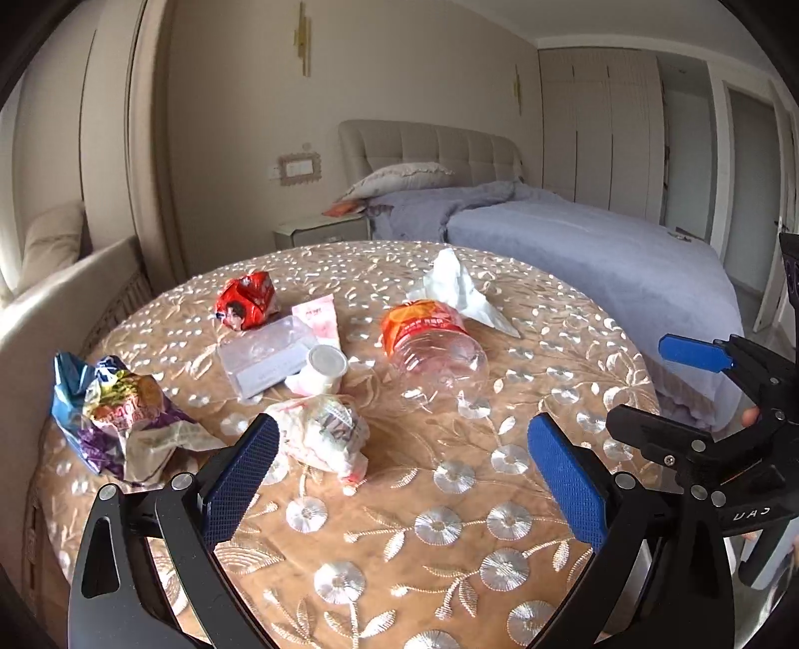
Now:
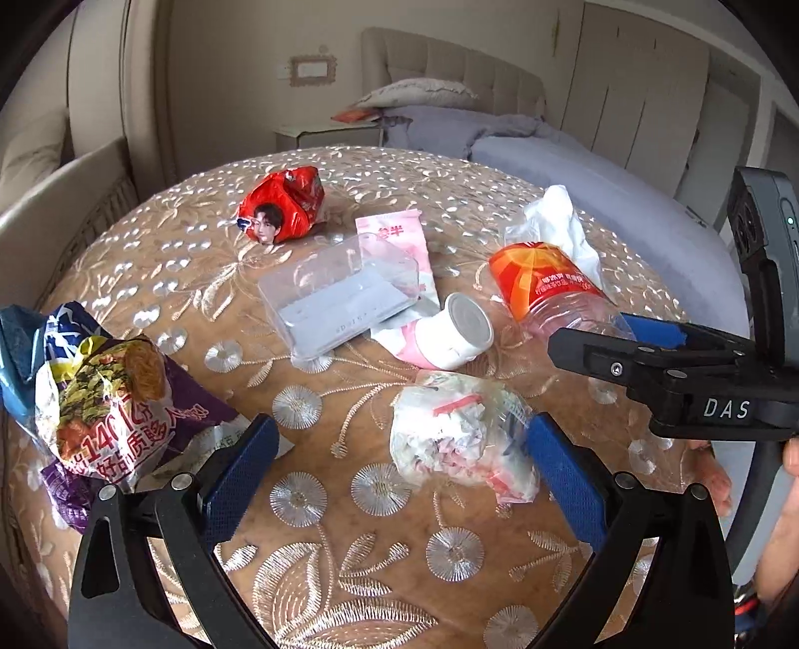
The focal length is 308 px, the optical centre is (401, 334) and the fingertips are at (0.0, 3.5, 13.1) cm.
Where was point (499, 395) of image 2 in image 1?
[324, 402]
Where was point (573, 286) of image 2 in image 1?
[426, 328]
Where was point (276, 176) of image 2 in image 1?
[236, 281]
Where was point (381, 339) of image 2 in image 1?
[286, 382]
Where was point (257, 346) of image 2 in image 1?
[220, 392]
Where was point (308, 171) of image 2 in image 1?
[260, 275]
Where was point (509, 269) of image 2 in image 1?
[388, 326]
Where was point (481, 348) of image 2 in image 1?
[333, 378]
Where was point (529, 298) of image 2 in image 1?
[393, 344]
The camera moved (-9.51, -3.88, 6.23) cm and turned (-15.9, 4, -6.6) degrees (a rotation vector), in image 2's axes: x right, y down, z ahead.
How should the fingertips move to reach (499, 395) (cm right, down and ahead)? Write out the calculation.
Same point in image 1: (324, 402)
Lens distortion: small
With the camera's turn undone = (324, 402) rotated by (15.9, -4, 6.6) degrees = (300, 306)
Disparity in x = 300 - 499 = -199 px
Pixels from centre = 300 - 401 = -101 px
Depth = (focal length * move right - pixels from centre * move ahead) / disparity = (308 * (-9.51) - (-101) * 6.23) / (-199) = (-2929.08 - (-629.23)) / (-199) = -2299.85 / (-199) = 11.6 cm
Right of the camera ~ 3.9 cm
Down from the camera ~ 2.4 cm
Offset = (right, down, depth) - fingertips = (3.9, 2.4, 11.6) - (0.0, 3.5, 13.1) = (3.9, -1.1, -1.5) cm
If I closed now, would that point be between the fingertips? maybe
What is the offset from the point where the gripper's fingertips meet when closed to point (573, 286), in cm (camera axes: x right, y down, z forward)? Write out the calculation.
Same point in image 1: (426, 328)
Lens distortion: too large to triangulate
Depth by eye ~ 16.2 cm
Right of the camera ~ 10.3 cm
Down from the camera ~ -2.8 cm
Offset = (right, down, depth) - fingertips = (10.3, -2.8, 16.2) - (0.0, 3.5, 13.1) = (10.3, -6.3, 3.1) cm
If I closed now, would that point be between the fingertips? no
